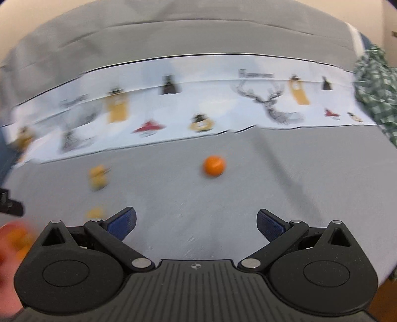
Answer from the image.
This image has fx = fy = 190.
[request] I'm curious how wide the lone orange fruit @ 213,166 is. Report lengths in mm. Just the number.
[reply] 41
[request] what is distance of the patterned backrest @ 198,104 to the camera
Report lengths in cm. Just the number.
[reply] 52.9
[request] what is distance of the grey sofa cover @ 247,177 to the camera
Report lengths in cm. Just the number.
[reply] 32.6
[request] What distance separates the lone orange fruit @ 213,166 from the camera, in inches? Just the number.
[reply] 13.0
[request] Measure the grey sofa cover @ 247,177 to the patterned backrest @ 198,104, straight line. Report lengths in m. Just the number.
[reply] 0.301
